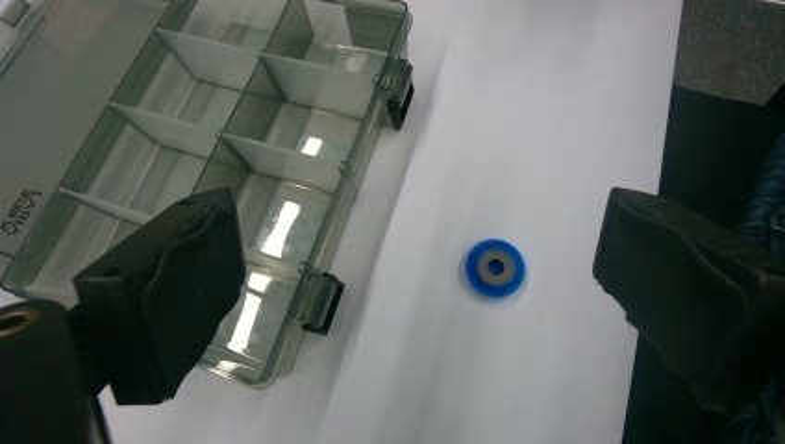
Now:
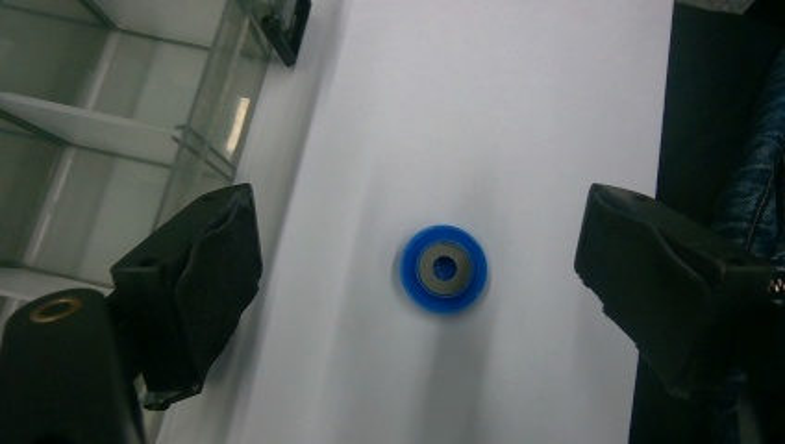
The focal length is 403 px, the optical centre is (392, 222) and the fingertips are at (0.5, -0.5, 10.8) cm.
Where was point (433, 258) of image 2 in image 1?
[488, 260]
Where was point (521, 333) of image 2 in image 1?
[549, 318]
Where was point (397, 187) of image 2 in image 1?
[464, 212]
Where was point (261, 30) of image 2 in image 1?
[386, 108]
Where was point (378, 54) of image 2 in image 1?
[456, 124]
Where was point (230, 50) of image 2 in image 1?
[371, 120]
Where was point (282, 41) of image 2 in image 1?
[396, 114]
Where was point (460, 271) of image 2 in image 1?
[506, 269]
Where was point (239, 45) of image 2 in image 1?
[374, 116]
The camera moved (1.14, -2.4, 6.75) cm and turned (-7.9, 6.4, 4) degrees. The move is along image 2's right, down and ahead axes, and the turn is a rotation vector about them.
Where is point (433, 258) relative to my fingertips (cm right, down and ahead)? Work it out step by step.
Same point in image 1: (488, 260)
Lens distortion: small
Without the rotation = (488, 260) rotated by (7.9, -6.4, -4) degrees = (442, 199)
Shift in y = 199 - 258 = -59 px
Pixels from centre = 199 - 222 = -23 px
Depth = (focal length · move down - pixels from centre · move ahead) / shift = (403 · (-2.4) - (-23) · 6.75) / (-59) = (-967.2 - (-155.25)) / (-59) = -811.95 / (-59) = 13.8 cm
Right of the camera = (x - centre x) · depth / focal length = (433 - 392) · 13.8 / 403 = 1.4 cm
Down from the camera = (y - centre y) · depth / focal length = (258 - 222) · 13.8 / 403 = 1.2 cm
From the fingertips = (right, down, depth) - fingertips = (1.4, 1.2, 13.8) - (0.5, -0.5, 10.8) = (0.9, 1.7, 3.0) cm
Between the fingers? no
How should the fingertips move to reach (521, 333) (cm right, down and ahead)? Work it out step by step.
Same point in image 1: (549, 318)
Lens distortion: small
Without the rotation = (549, 318) rotated by (7.9, -6.4, -4) degrees = (500, 249)
Shift in y = 249 - 333 = -84 px
Pixels from centre = 249 - 222 = 27 px
Depth = (focal length · move down - pixels from centre · move ahead) / shift = (403 · (-2.4) - 27 · 6.75) / (-84) = (-967.2 - 182.25) / (-84) = -1149.45 / (-84) = 13.7 cm
Right of the camera = (x - centre x) · depth / focal length = (521 - 392) · 13.7 / 403 = 4.4 cm
Down from the camera = (y - centre y) · depth / focal length = (333 - 222) · 13.7 / 403 = 3.8 cm
From the fingertips = (right, down, depth) - fingertips = (4.4, 3.8, 13.7) - (0.5, -0.5, 10.8) = (3.9, 4.3, 2.9) cm
Between the fingers? no
